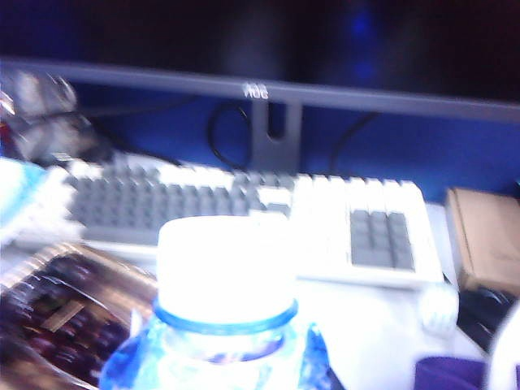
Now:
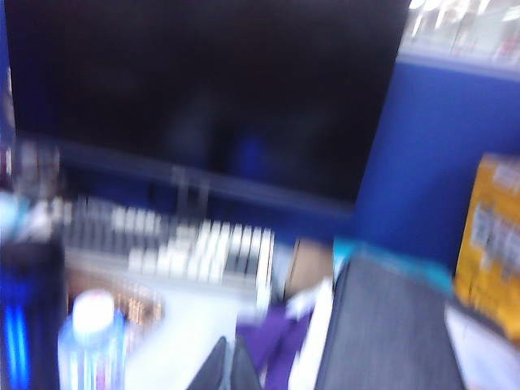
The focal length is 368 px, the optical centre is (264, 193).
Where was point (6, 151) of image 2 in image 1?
[0, 99]
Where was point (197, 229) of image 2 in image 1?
[290, 187]
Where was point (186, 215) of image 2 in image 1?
[269, 168]
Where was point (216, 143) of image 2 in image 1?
[325, 19]
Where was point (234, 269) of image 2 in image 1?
[371, 252]
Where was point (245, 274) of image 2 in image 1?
[394, 261]
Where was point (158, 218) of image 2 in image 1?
[229, 177]
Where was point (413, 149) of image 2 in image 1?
out of view
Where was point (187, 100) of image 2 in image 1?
out of view
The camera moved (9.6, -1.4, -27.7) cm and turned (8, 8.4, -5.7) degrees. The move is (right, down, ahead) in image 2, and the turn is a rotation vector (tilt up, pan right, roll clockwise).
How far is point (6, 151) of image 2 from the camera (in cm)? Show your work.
Match in image 1: (0, 99)
Lens distortion: small
Without the rotation = (0, 99) rotated by (-8, -8.4, 5.7) degrees = (-71, 113)
Shift in x = -71 - 6 = -77 px
Pixels from centre = -71 - 264 = -335 px
Depth = (focal length * move right - pixels from centre * move ahead) / shift = (368 * 9.6 - (-335) * (-27.7)) / (-77) = (3532.8 - 9279.5) / (-77) = -5746.7 / (-77) = 74.6 cm
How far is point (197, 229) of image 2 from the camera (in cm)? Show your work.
Match in image 1: (290, 187)
Lens distortion: small
Without the rotation = (290, 187) rotated by (-8, -8.4, 5.7) degrees = (234, 239)
Shift in x = 234 - 197 = 37 px
Pixels from centre = 234 - 264 = -30 px
Depth = (focal length * move right - pixels from centre * move ahead) / shift = (368 * 9.6 - (-30) * (-27.7)) / 37 = (3532.8 - 831) / 37 = 2701.8 / 37 = 73.0 cm
